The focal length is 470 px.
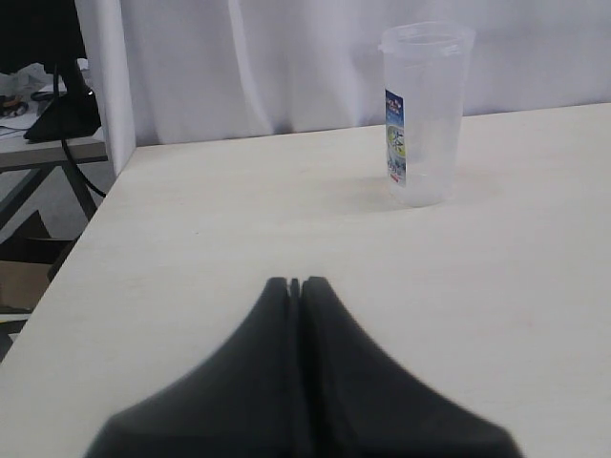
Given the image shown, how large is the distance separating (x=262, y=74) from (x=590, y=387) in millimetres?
502

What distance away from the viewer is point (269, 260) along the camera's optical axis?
44.6 centimetres

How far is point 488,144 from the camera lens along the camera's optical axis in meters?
0.598

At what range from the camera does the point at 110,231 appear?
0.515m

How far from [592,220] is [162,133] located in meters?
0.543

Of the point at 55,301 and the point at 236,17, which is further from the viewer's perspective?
the point at 236,17

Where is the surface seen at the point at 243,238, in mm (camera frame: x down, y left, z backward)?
(31, 61, -479)

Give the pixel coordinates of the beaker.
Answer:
(425,114)

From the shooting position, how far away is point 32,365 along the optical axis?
366 mm

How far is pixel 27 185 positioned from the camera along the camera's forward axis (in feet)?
4.101

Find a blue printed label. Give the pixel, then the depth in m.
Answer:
(394, 134), 0.469 m

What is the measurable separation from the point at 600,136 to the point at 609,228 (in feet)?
0.666

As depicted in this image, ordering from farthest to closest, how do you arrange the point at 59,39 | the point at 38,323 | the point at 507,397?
1. the point at 59,39
2. the point at 38,323
3. the point at 507,397

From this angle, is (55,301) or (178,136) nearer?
(55,301)

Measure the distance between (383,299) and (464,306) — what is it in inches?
2.49

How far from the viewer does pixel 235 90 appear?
0.639 m

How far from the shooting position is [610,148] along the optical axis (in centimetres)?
56.3

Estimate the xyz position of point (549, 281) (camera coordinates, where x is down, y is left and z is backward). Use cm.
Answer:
(6.0, -20.1, -38.8)

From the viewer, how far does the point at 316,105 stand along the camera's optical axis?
0.660 meters
